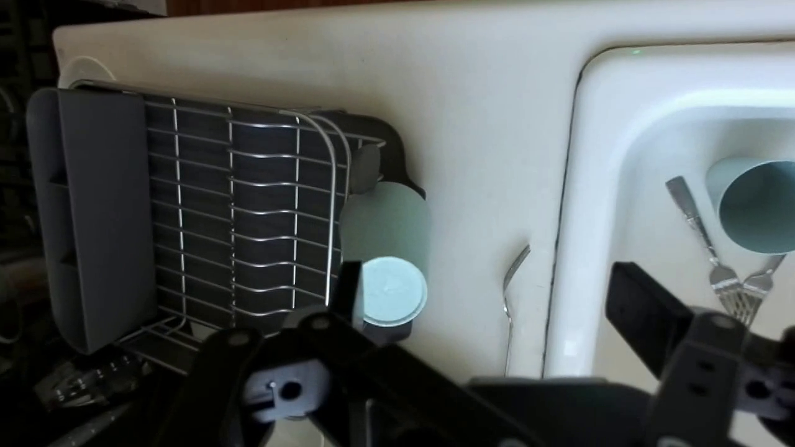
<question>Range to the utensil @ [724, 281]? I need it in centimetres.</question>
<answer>Approximately 45.1 centimetres.</answer>
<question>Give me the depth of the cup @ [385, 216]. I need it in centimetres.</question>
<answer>I'd estimate 35.3 centimetres.</answer>
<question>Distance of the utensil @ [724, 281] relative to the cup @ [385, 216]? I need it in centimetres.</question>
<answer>Around 35.2 centimetres.</answer>
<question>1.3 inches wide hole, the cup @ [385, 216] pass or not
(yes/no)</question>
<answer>no</answer>
